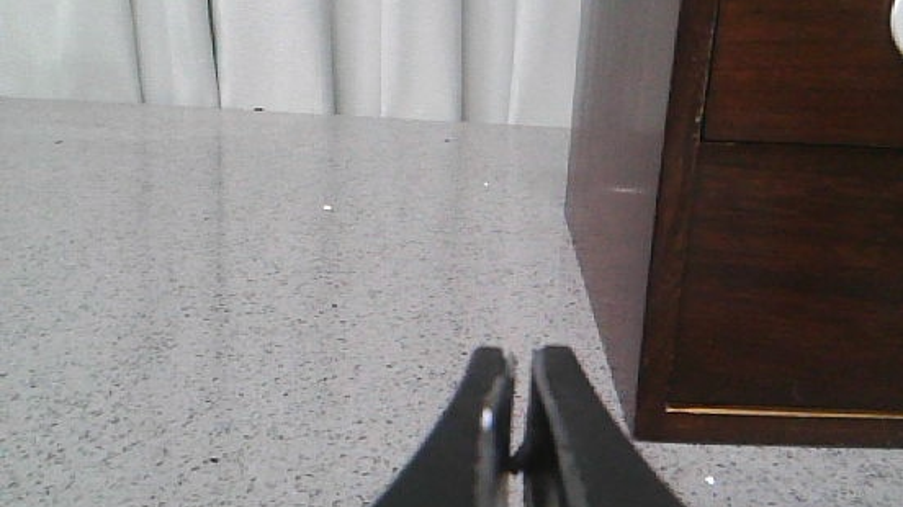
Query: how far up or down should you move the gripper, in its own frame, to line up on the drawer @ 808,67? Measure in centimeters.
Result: The gripper's vertical error to the drawer @ 808,67, expressed in its own frame, is 1.2 cm up.
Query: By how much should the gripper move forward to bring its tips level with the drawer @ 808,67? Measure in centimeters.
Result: Looking down the gripper's axis, the fingertips are behind the drawer @ 808,67 by 16.1 cm.
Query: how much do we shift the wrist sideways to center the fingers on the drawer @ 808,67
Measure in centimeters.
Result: In the left-right direction, the drawer @ 808,67 is displaced from the claw by 9.5 cm right.
